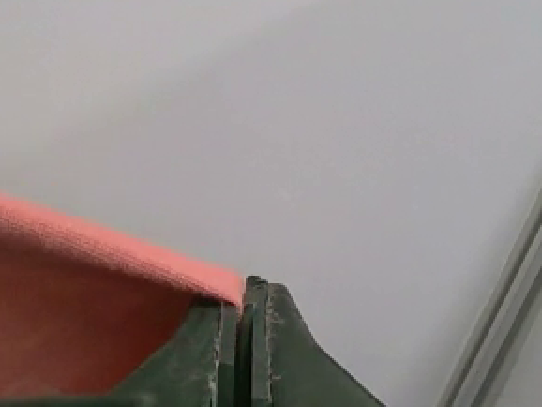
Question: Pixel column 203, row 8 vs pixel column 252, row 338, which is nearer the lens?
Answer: Pixel column 252, row 338.

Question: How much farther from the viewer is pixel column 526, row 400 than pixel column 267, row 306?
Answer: 45.6 cm.

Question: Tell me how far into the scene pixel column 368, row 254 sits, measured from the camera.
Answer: 57.8 cm.

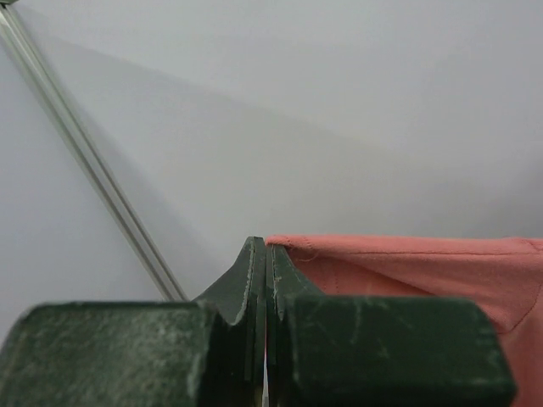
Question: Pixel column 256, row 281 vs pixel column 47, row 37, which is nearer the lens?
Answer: Pixel column 256, row 281.

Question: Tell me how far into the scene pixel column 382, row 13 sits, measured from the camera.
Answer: 44.9 cm.

